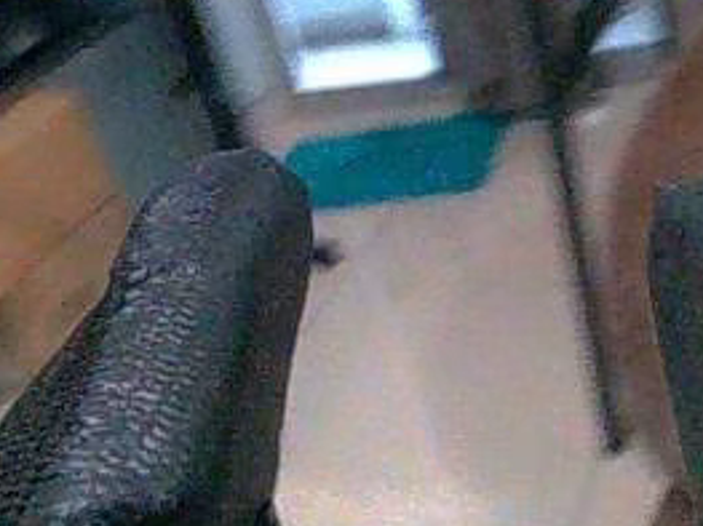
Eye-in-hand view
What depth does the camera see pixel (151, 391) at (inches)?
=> 2.6 inches.
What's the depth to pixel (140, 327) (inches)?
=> 2.8 inches.
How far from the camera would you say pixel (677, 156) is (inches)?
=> 27.3 inches.
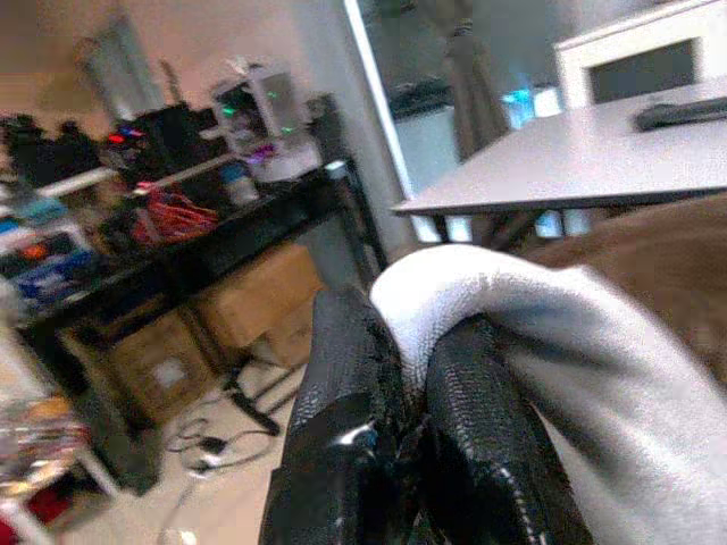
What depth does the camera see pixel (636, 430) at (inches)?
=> 3.2 inches.
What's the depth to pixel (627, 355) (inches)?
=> 3.3 inches.
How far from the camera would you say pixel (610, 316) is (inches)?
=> 3.3 inches.
